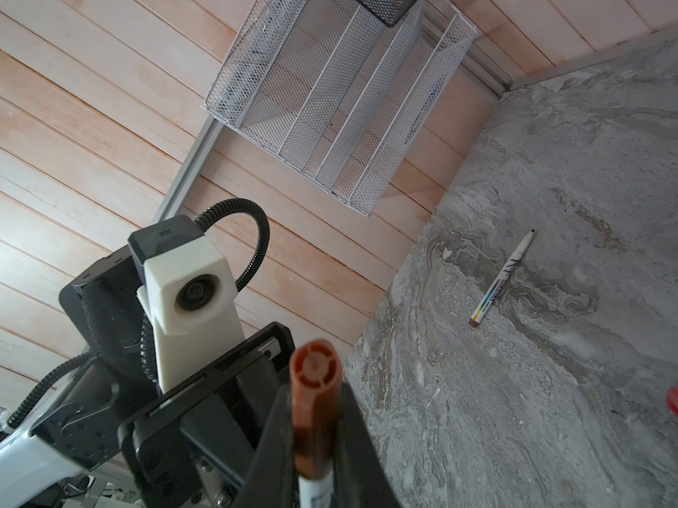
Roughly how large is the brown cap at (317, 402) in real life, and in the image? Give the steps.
Actual size ≈ 3.5 cm
Opposite edges: (314, 340), (321, 477)
Apparent size = √((321 − 314)² + (477 − 340)²) = 137 px
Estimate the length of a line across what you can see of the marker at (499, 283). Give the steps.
Actual size ≈ 13.3 cm
Opposite edges: (471, 326), (534, 230)
Apparent size = √((534 − 471)² + (326 − 230)²) = 115 px
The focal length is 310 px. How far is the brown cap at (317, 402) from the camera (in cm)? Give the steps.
Depth = focal length × actual size / apparent size = 310 × 3.5 / 137 = 7.9 cm
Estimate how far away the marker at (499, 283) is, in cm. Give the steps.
Depth = focal length × actual size / apparent size = 310 × 13.3 / 115 = 35.9 cm
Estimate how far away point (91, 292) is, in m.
0.197
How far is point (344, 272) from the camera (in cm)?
66.6
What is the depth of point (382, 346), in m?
0.536
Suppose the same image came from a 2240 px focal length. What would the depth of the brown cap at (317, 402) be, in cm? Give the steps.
Depth = focal length × actual size / apparent size = 2240 × 3.5 / 137 = 57.2 cm
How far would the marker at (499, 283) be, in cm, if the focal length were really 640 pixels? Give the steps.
Depth = focal length × actual size / apparent size = 640 × 13.3 / 115 = 74.0 cm
